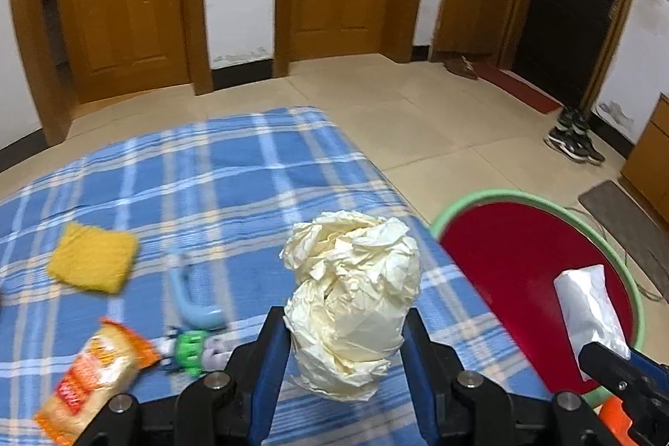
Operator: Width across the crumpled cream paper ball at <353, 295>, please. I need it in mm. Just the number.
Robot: 43
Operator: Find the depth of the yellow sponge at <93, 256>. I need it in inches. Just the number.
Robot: 8.0
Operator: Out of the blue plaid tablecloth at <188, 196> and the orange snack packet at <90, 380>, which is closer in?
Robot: orange snack packet
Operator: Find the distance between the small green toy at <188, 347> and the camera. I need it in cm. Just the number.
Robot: 17.0
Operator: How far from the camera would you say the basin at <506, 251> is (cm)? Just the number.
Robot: 38.9
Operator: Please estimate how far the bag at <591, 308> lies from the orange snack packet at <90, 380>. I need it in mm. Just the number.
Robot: 296
